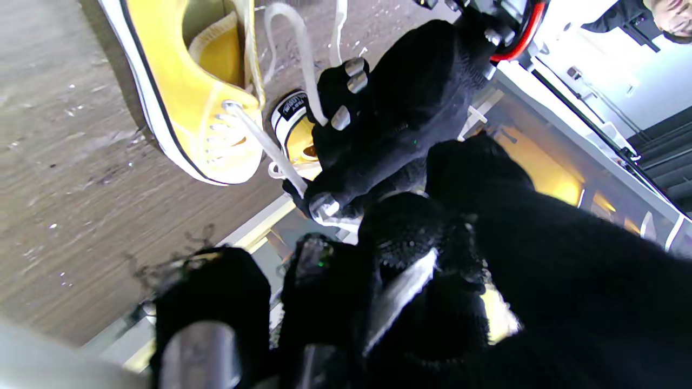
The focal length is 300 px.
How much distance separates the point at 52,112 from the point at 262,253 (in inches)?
17.17

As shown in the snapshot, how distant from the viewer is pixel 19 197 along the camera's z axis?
0.597 feet

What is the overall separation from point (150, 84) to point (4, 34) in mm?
66

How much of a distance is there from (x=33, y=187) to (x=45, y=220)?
3.8 centimetres

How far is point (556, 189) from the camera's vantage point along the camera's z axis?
87.1 centimetres

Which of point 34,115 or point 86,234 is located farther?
point 86,234

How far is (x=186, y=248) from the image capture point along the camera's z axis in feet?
1.435

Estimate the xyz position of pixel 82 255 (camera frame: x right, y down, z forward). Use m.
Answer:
(-0.242, 0.052, 0.271)

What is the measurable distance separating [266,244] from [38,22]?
47.8 cm

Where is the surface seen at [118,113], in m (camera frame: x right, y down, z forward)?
(-0.149, -0.057, 0.194)

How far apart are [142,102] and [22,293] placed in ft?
0.666

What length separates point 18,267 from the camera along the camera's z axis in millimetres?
221

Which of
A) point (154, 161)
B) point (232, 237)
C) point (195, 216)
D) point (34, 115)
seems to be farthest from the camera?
point (232, 237)

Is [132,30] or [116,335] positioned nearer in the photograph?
[132,30]

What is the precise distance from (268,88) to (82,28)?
0.565ft

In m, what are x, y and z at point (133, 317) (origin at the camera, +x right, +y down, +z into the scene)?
(-0.326, 0.183, 0.454)

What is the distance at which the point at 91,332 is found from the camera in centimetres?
39.4

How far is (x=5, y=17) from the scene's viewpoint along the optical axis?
117mm

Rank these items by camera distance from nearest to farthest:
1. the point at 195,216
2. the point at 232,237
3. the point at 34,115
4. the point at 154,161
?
the point at 34,115
the point at 154,161
the point at 195,216
the point at 232,237

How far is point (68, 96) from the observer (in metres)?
0.162

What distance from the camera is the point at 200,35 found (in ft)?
0.614

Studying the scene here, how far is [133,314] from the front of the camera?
1.475 feet

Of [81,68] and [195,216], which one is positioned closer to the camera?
[81,68]
